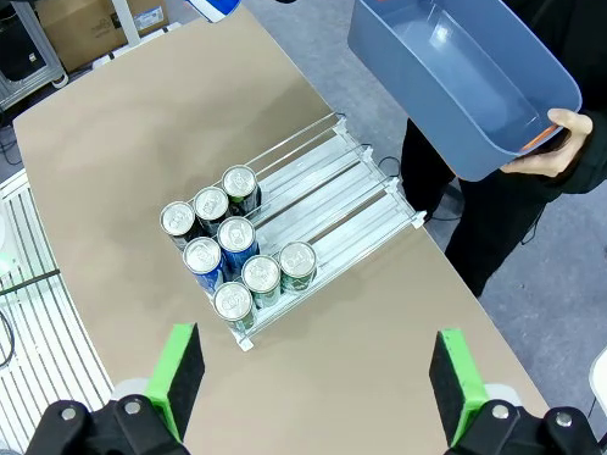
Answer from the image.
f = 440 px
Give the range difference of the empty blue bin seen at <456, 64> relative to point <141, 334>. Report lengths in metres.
around -0.106 meters
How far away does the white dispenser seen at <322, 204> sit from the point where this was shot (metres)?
around 0.759 meters
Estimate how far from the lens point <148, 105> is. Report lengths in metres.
around 0.823 meters
